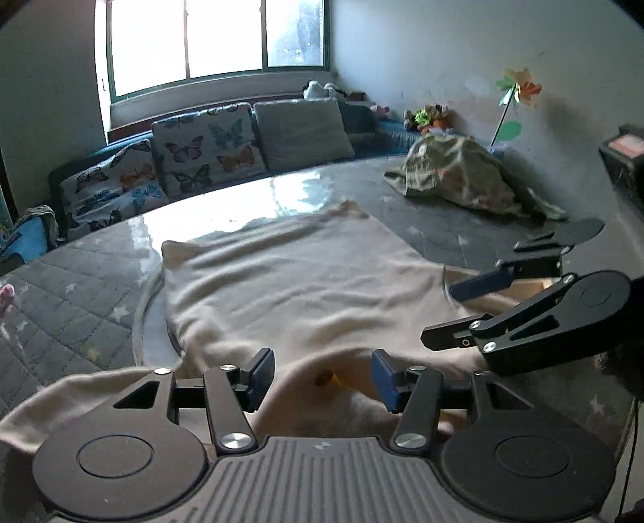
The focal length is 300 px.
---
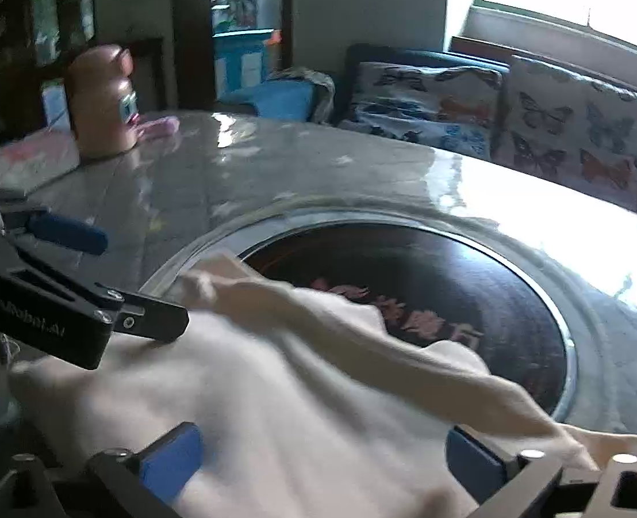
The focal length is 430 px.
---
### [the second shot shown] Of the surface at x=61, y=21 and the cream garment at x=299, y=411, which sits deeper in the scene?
the surface at x=61, y=21

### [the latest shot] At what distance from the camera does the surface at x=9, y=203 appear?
around 198 millimetres

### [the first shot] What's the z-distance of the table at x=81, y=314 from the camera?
around 271 millimetres

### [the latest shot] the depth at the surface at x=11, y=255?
around 131 millimetres

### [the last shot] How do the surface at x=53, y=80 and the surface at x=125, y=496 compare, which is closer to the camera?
the surface at x=125, y=496

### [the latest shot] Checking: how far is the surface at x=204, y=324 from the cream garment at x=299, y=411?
around 78 millimetres

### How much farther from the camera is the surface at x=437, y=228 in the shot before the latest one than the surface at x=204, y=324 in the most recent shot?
195 millimetres

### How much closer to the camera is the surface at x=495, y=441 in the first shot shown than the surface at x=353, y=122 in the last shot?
1614 millimetres

